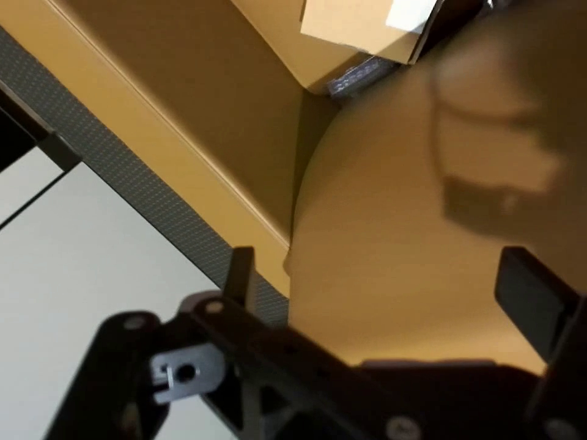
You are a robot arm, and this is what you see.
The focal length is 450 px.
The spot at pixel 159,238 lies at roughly 195 centimetres from the camera.
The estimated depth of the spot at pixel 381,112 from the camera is 61 centimetres.
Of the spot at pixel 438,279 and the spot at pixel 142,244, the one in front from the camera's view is the spot at pixel 438,279.
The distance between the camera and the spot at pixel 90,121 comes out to 166 centimetres.
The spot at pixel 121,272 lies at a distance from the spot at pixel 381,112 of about 144 centimetres.
